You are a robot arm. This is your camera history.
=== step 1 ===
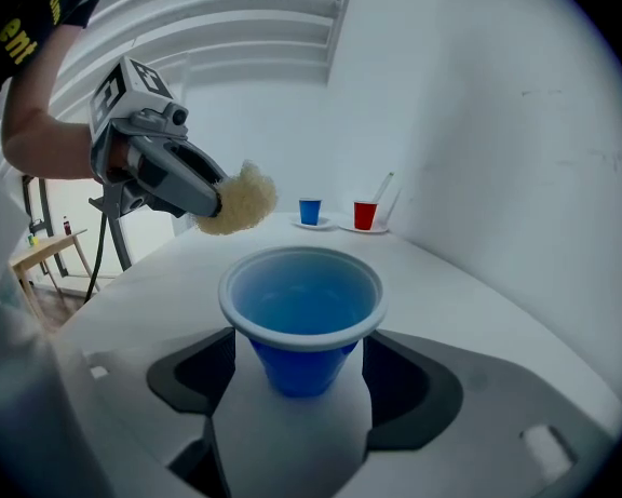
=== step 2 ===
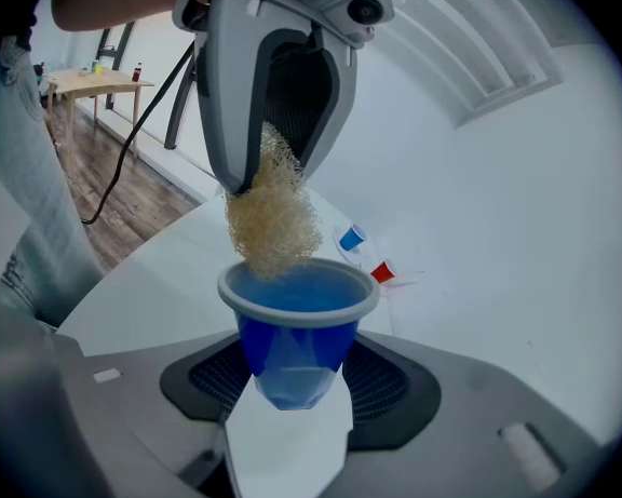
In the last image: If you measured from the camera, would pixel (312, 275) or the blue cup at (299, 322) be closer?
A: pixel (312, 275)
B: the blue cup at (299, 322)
B
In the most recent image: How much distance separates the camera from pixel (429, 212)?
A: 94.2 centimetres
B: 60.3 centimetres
B
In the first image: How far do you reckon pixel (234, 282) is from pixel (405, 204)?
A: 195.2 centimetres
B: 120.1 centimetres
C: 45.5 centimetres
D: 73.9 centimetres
C
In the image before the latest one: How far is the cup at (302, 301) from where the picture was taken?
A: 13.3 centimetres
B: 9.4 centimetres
B
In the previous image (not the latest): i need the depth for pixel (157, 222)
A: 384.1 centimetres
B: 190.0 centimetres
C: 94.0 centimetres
C
